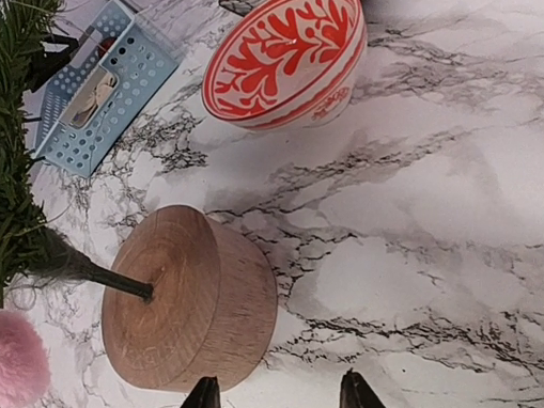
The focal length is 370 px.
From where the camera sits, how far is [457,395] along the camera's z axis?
0.423 feet

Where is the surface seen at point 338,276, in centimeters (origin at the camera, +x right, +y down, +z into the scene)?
(3.5, 3.8, 18.8)

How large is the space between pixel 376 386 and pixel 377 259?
0.208 ft

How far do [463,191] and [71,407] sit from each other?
1.224 feet

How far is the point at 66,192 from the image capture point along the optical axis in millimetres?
486

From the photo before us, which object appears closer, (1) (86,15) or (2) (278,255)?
(2) (278,255)

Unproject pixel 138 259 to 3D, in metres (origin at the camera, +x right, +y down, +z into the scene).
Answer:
(-0.082, 0.034, 0.214)

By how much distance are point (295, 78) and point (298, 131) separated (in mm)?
40

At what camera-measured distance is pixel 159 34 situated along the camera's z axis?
524mm

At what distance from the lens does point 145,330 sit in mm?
185

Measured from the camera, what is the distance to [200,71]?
1.236 ft

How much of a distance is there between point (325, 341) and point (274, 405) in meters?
0.046

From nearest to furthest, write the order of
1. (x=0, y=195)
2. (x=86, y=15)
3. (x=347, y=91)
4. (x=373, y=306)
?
(x=0, y=195), (x=373, y=306), (x=347, y=91), (x=86, y=15)

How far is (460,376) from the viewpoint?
0.434ft

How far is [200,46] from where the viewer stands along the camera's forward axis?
407 millimetres

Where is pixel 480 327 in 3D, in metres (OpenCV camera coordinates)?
(0.090, 0.054, 0.136)

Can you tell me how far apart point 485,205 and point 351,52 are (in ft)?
0.329

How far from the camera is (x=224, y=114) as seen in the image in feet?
0.685

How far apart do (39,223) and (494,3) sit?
295mm

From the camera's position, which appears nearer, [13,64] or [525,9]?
[13,64]

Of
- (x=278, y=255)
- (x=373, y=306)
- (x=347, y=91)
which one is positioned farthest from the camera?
(x=278, y=255)

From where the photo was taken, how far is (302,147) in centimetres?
24.0

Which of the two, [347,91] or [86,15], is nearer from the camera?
[347,91]
